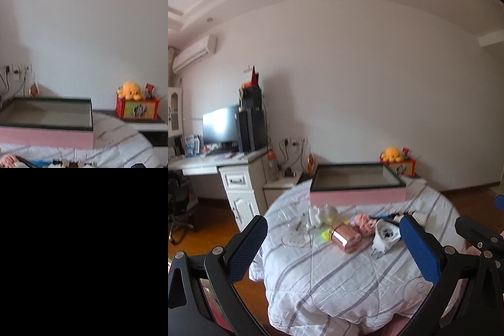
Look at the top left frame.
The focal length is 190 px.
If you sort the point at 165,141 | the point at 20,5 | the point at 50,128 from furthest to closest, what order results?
the point at 20,5
the point at 165,141
the point at 50,128

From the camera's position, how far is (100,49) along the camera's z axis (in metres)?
1.545

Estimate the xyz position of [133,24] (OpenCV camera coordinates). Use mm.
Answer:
(431, -505, 1510)

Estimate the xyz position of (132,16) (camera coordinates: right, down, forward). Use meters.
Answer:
(0.427, -0.573, 1.497)

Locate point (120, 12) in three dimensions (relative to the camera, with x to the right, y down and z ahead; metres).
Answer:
(0.322, -0.599, 1.490)

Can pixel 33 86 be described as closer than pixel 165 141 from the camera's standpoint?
No

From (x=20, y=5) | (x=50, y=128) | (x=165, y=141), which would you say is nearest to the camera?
(x=50, y=128)

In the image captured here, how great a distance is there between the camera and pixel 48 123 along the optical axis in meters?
0.563

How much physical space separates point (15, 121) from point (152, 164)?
418 millimetres

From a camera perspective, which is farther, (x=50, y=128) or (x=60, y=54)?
(x=60, y=54)

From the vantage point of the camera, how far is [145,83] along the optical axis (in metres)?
1.601

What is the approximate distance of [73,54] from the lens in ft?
5.083

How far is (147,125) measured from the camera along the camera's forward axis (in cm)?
132.8

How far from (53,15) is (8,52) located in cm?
50.2

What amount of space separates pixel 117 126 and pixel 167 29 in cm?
131.2

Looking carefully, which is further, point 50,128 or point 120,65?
point 120,65

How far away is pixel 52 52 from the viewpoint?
5.058ft

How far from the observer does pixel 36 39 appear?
1.517 metres

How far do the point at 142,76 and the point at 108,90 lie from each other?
0.327 meters

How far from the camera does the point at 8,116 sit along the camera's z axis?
0.572m

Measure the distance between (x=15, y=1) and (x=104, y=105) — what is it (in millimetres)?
1185

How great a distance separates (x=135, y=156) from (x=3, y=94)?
4.750ft

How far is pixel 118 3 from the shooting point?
1477 mm
